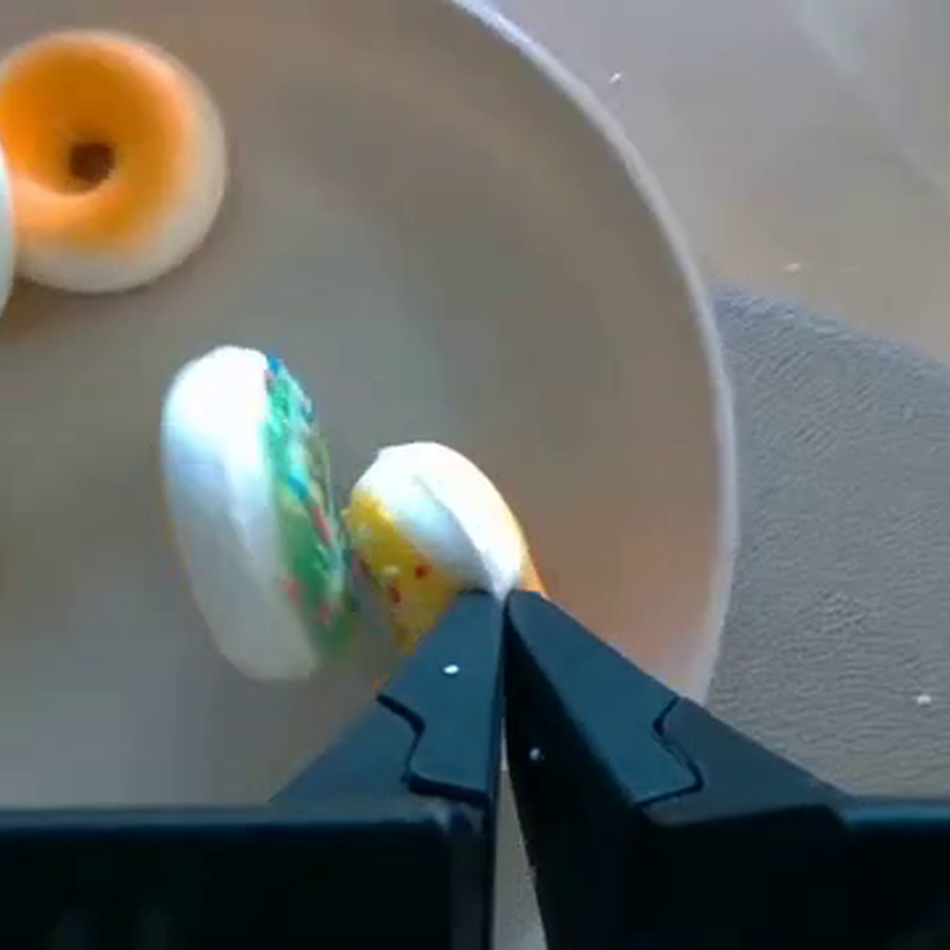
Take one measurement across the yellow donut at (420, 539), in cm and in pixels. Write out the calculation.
True size ~ 2.1 cm
Edges: (364, 564), (503, 500)
Size in pixels = sqrt((503 - 364)**2 + (564 - 500)**2) = 153 px
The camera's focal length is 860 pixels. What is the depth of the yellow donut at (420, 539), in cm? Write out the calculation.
Depth = focal length * true size / size in pixels = 860 * 2.1 / 153 = 11.8 cm
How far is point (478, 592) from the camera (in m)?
0.107
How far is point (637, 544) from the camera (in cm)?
13.2
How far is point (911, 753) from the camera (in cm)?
14.7
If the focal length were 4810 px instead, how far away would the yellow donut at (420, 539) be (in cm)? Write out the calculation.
Depth = focal length * true size / size in pixels = 4810 * 2.1 / 153 = 66.0 cm
